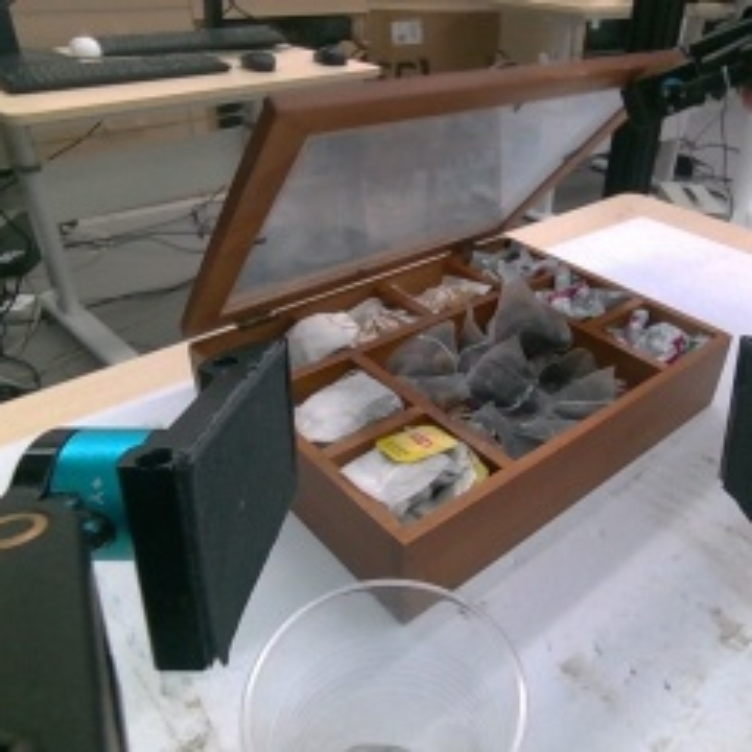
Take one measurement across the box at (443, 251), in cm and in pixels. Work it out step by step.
Physical span ≈ 21.8 cm
Opposite edges: (419, 79), (488, 563)
Apparent span = √((488 - 419)² + (563 - 79)²) = 489 px
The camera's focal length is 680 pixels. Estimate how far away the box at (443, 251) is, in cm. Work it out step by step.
Distance = focal length × physical span / apparent span = 680 × 21.8 / 489 = 30.3 cm
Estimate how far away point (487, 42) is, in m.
2.672
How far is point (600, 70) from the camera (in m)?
0.349
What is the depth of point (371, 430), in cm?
32.1
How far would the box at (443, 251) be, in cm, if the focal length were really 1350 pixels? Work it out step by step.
Distance = focal length × physical span / apparent span = 1350 × 21.8 / 489 = 60.2 cm
